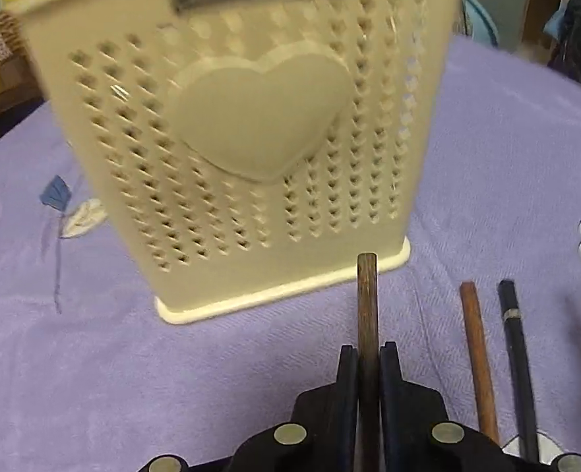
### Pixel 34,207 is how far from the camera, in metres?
0.264 metres

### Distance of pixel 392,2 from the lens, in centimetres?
10.4 centimetres

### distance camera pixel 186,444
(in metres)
0.144 metres

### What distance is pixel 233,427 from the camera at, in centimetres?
14.8 centimetres

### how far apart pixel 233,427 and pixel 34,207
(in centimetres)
23.0 centimetres

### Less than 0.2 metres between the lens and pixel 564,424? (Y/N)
Y

